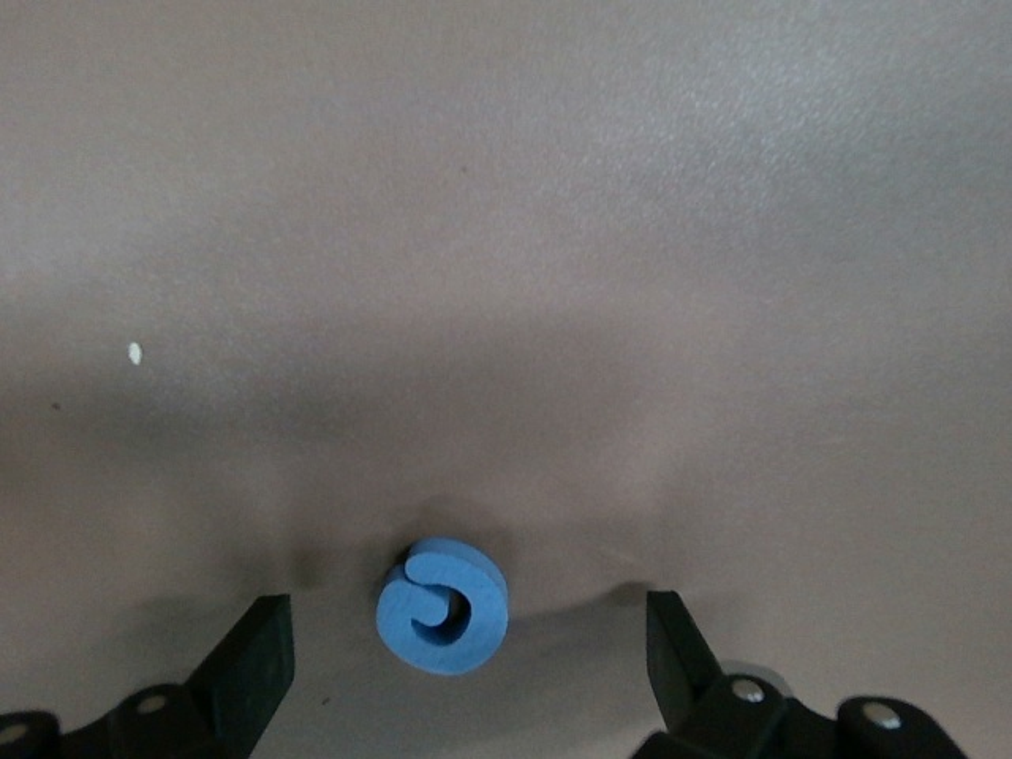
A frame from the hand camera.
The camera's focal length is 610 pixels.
What's the minimum gripper opening that fits around the blue curved letter? Use a full sentence.
To fit around the blue curved letter, the fingers should spread 3.1 centimetres.
Let me know the depth of the blue curved letter. Use a full sentence.
The z-distance from the camera to the blue curved letter is 14.6 centimetres.
